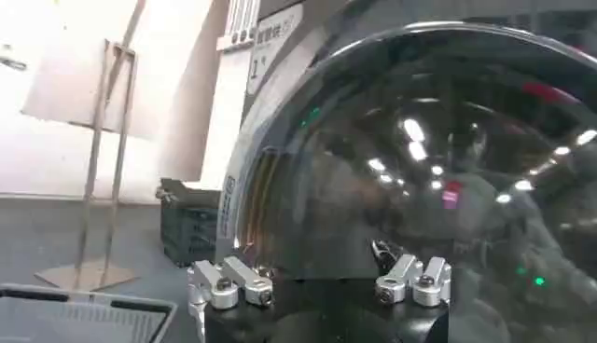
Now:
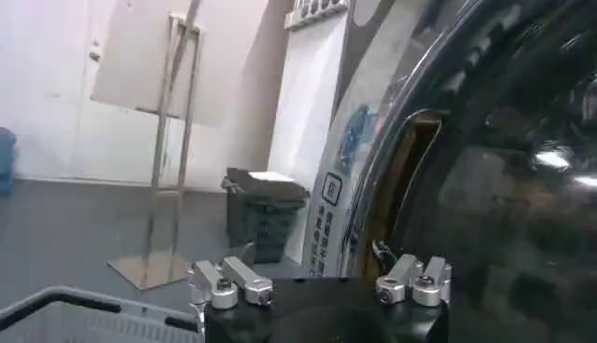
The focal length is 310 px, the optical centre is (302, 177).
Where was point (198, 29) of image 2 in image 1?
[133, 51]
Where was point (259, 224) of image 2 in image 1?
[193, 229]
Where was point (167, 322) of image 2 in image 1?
[113, 305]
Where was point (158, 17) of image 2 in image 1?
[95, 39]
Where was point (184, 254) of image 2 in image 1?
[117, 262]
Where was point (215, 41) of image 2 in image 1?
[150, 62]
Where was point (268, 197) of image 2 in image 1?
[201, 204]
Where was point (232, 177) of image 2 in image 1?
[166, 187]
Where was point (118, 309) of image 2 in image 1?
[66, 299]
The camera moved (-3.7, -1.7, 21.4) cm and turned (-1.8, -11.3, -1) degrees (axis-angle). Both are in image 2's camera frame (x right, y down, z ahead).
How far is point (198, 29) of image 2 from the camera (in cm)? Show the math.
Match in image 1: (133, 51)
Lens distortion: small
Without the rotation = (133, 51) rotated by (1.8, 11.3, 1) degrees = (206, 48)
Parallax in y = 48 - 29 = 19 px
Pixels from centre = 48 - 177 = -129 px
Depth = (focal length * move down - pixels from centre * move ahead) / parallax = (310 * (-1.7) - (-129) * 21.4) / 19 = (-527 - (-2760.6)) / 19 = 2233.6 / 19 = 117.6 cm
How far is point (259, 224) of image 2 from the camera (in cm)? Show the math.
Match in image 1: (193, 229)
Lens distortion: small
Without the rotation = (193, 229) rotated by (1.8, 11.3, 1) degrees = (258, 216)
Parallax in y = 216 - 224 = -8 px, too small to triangulate
Estimated depth ≈ 165.5 cm
